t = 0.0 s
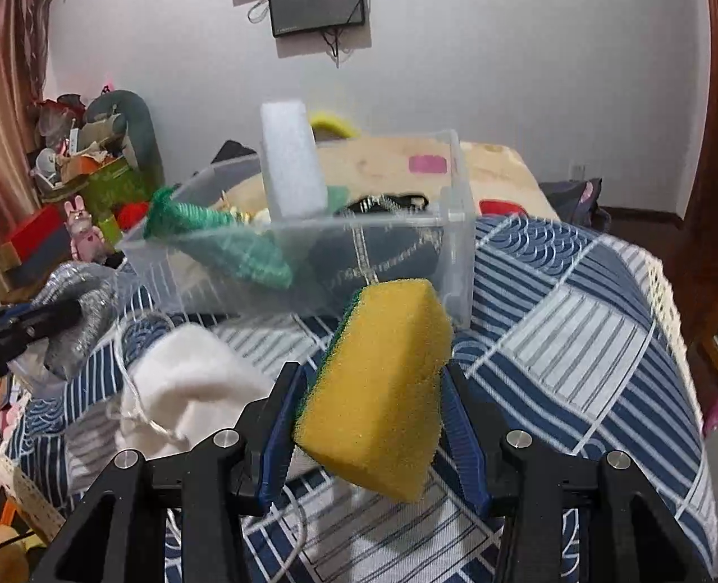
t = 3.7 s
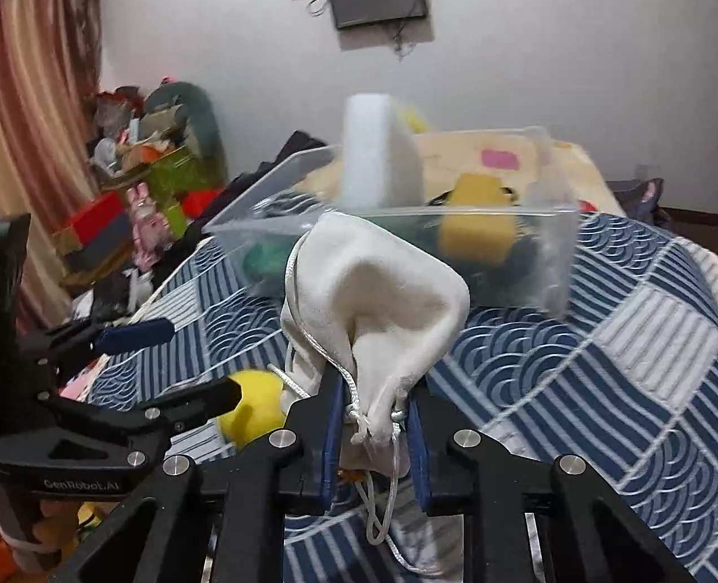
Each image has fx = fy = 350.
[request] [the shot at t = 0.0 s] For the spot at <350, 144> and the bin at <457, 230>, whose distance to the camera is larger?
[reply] spot at <350, 144>
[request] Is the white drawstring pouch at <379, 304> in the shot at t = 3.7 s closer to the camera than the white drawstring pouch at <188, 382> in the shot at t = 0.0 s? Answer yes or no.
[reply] yes
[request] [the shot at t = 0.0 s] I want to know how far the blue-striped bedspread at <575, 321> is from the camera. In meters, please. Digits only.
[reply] 0.180
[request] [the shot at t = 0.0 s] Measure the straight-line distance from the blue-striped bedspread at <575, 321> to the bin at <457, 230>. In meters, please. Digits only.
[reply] 0.097
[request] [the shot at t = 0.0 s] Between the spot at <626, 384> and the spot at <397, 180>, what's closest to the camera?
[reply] spot at <626, 384>
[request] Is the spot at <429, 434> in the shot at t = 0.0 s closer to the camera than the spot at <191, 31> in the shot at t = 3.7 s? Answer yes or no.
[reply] yes
